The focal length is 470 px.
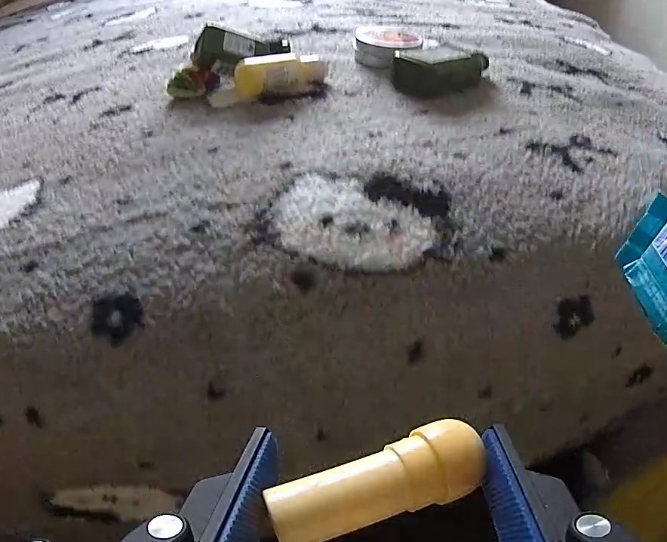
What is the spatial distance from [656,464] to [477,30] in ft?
1.926

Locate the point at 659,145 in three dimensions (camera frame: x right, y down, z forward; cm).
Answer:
(29.6, -12.7, 34.4)

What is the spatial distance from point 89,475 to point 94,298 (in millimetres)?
99

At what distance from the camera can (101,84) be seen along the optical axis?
0.415m

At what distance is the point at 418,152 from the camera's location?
0.932 feet

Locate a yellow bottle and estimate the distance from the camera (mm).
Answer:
(279,76), 349 mm

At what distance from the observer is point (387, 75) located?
15.93 inches

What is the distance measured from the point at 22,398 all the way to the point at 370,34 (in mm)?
423

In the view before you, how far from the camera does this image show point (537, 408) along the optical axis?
27.5 centimetres

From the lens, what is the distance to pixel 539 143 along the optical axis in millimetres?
311

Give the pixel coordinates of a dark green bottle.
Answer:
(438, 70)

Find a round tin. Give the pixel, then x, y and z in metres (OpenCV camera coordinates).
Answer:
[392,46], at (0.051, -0.215, 0.404)

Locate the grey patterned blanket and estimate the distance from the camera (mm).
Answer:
(230, 257), 221 mm

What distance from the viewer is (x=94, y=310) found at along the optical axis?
0.671ft

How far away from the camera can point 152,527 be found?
72 millimetres

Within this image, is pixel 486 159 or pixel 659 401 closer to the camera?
pixel 486 159

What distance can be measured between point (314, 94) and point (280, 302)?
0.714 ft

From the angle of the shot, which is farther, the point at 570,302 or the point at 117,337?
the point at 570,302

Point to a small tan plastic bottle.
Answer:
(381, 488)

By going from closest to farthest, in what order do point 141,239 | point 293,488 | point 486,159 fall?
1. point 293,488
2. point 141,239
3. point 486,159

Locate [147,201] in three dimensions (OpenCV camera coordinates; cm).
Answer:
(-10.6, -4.1, 25.0)

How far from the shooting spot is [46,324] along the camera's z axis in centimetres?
19.9
